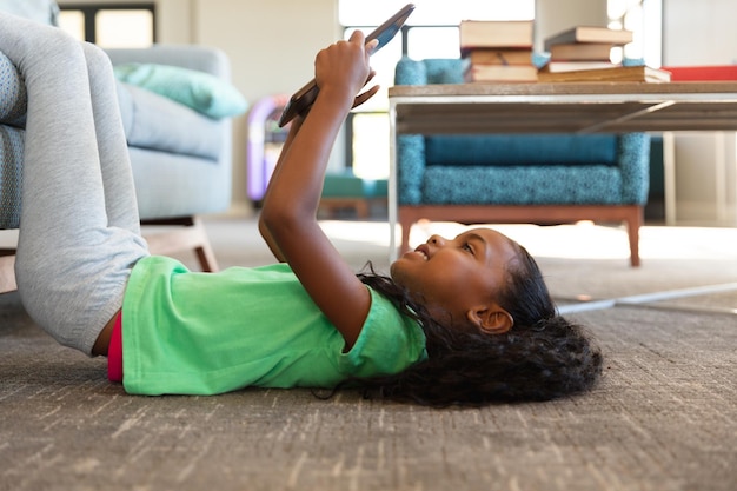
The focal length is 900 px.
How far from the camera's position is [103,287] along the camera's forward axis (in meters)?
1.03

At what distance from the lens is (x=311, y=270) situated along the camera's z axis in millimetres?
939

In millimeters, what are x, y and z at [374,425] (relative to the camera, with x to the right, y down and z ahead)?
(6, 167, 833)

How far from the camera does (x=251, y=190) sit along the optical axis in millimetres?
7766

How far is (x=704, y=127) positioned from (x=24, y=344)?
5.24 feet

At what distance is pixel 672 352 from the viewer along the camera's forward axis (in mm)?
1268

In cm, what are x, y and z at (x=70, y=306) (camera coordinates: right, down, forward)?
(-34, 7, 104)

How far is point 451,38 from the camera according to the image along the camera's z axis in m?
7.92

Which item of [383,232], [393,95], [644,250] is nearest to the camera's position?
[393,95]

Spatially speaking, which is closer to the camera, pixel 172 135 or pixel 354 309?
pixel 354 309

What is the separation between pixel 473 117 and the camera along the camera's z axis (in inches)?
79.8

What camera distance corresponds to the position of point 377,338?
955 mm

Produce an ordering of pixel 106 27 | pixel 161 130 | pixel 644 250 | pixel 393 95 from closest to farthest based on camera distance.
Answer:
1. pixel 393 95
2. pixel 161 130
3. pixel 644 250
4. pixel 106 27

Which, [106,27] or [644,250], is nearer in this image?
[644,250]

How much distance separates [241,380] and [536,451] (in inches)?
15.1

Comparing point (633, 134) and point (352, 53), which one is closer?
point (352, 53)

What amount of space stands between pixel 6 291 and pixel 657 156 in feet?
18.0

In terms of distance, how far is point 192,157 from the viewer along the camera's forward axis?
235 centimetres

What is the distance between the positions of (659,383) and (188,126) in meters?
1.45

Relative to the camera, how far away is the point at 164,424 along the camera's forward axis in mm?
832

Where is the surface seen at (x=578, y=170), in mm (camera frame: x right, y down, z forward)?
(647, -232, 2771)

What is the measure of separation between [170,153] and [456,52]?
6.00 m

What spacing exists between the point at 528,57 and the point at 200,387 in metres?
1.13
